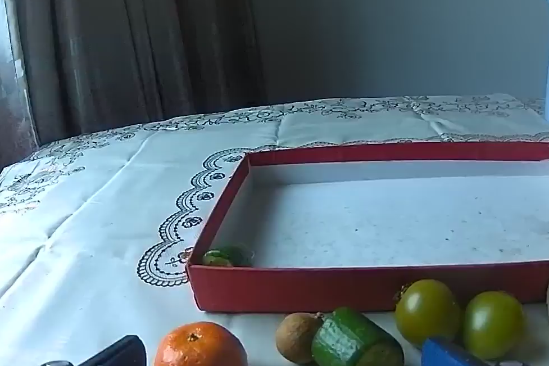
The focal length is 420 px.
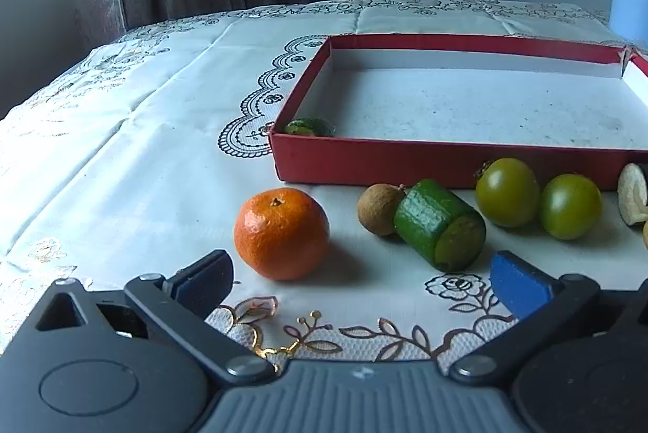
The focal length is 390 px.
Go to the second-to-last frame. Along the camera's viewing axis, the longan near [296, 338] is 7.8 inches out.
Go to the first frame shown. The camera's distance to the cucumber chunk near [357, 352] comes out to 6.9 inches.
